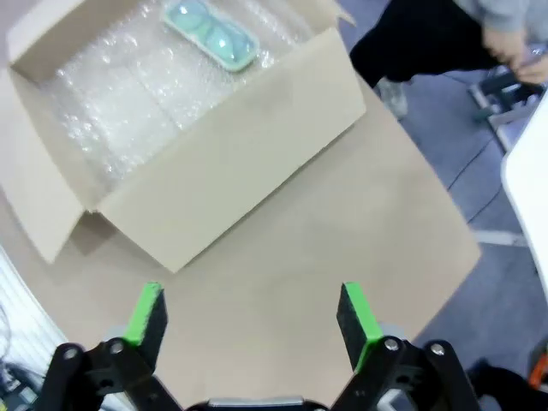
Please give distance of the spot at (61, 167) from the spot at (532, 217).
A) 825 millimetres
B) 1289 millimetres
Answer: A)
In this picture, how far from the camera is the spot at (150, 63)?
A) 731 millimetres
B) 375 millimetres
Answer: B)
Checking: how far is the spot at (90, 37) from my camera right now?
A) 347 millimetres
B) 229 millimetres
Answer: A)
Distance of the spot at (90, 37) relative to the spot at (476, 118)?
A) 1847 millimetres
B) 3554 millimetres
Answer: A)
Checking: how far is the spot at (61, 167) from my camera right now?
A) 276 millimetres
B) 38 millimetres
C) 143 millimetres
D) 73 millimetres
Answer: A)
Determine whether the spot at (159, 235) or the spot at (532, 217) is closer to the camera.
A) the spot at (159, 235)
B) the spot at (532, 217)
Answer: A)
